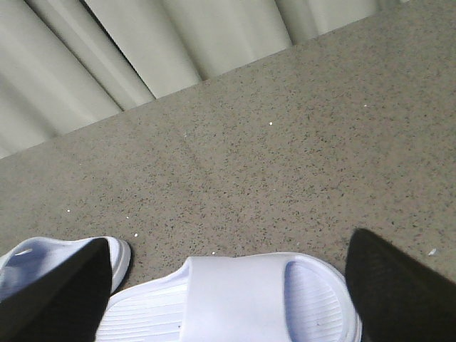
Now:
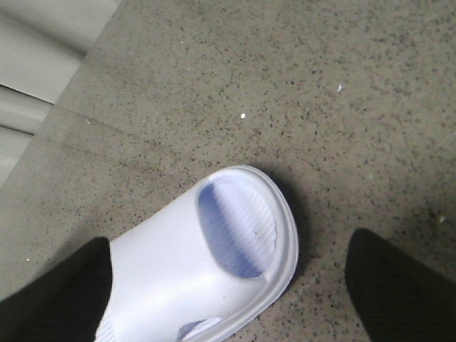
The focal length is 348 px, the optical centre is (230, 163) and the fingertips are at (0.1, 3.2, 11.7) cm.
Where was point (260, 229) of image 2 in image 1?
[324, 322]
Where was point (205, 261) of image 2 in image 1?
[278, 326]
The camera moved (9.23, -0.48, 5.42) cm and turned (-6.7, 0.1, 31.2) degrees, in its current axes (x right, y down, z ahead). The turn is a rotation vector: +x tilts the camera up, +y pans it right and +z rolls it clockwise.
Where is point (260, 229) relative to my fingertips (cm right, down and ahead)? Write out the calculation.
Match in image 1: (324, 322)
Lens distortion: small
Corrected for the turn = (324, 322) rotated by (6.7, -0.1, -31.2) degrees = (376, 209)
Parallax in x = 376 - 260 = 116 px
Pixels from centre = 376 - 230 = 146 px
Depth = (focal length * move right - pixels from centre * move ahead) / parallax = (348 * 9.23 - 146 * 5.42) / 116 = (3212.04 - 791.32) / 116 = 2420.72 / 116 = 20.9 cm
Right of the camera = (x - centre x) * depth / focal length = (260 - 230) * 20.9 / 348 = 1.8 cm
Down from the camera = (y - centre y) * depth / focal length = (229 - 163) * 20.9 / 348 = 4.0 cm
Offset = (right, down, depth) - fingertips = (1.8, 4.0, 20.9) - (0.1, 3.2, 11.7) = (1.7, 0.8, 9.2) cm
Would the fingertips close on that exact spot? no
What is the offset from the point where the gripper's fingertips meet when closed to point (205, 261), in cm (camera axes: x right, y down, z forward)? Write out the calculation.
Match in image 1: (278, 326)
Lens distortion: small
Corrected for the turn = (278, 326) rotated by (6.7, -0.1, -31.2) degrees = (339, 235)
Parallax in x = 339 - 205 = 134 px
Pixels from centre = 339 - 230 = 109 px
Depth = (focal length * move right - pixels from centre * move ahead) / parallax = (348 * 9.23 - 109 * 5.42) / 134 = (3212.04 - 590.78) / 134 = 2621.26 / 134 = 19.6 cm
Right of the camera = (x - centre x) * depth / focal length = (205 - 230) * 19.6 / 348 = -1.4 cm
Down from the camera = (y - centre y) * depth / focal length = (261 - 163) * 19.6 / 348 = 5.5 cm
Offset = (right, down, depth) - fingertips = (-1.4, 5.5, 19.6) - (0.1, 3.2, 11.7) = (-1.5, 2.3, 7.9) cm
Would the fingertips close on that exact spot? no
